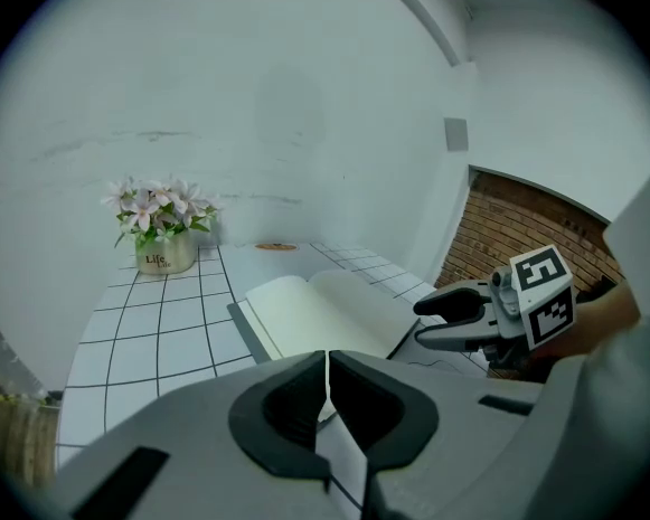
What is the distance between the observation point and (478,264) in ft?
3.212

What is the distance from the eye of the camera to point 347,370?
81 mm

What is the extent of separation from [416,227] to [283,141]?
3.102 feet

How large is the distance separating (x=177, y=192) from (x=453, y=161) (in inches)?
55.90

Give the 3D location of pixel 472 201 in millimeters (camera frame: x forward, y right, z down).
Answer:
(980, 1077, -440)

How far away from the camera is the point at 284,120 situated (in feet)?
1.345

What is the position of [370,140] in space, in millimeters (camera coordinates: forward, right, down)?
(593, 183, -483)

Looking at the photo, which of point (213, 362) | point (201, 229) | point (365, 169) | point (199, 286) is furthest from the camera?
point (365, 169)

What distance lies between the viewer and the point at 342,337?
0.239 m

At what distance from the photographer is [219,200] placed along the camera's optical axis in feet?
1.350

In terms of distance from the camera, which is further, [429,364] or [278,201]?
[278,201]

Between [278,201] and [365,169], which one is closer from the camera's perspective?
[278,201]

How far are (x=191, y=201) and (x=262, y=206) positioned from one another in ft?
0.792

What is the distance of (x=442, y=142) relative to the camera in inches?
33.69

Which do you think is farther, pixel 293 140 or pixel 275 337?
pixel 293 140

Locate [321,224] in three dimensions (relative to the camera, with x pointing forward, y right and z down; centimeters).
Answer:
(63.1, -1.3, -13.6)

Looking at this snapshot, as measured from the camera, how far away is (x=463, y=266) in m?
1.068

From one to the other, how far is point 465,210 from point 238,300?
1.485 m

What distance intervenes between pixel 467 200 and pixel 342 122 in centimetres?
111.5

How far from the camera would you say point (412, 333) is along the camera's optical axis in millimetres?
280

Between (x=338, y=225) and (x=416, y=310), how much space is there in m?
0.500

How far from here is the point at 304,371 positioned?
77 mm

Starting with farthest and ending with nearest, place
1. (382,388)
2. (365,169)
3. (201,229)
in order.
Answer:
(365,169) → (201,229) → (382,388)
